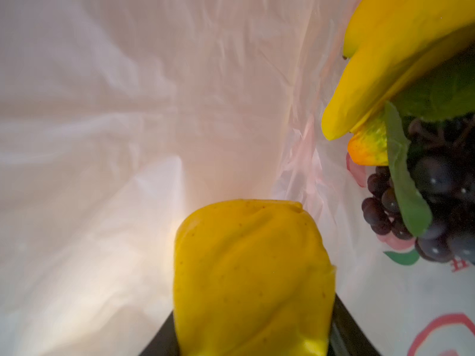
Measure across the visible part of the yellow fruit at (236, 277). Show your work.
True span ~ 5.4 cm
Edge pixels: (174, 277), (334, 277)
Span in the image = 334 - 174 = 160 px
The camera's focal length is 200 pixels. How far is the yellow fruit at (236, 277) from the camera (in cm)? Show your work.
Distance = focal length * true span / span in the image = 200 * 5.4 / 160 = 6.8 cm
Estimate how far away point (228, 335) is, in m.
0.059
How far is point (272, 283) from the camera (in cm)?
6.4
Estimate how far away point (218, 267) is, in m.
0.066
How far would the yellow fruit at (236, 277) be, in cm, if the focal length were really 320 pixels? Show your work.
Distance = focal length * true span / span in the image = 320 * 5.4 / 160 = 10.8 cm
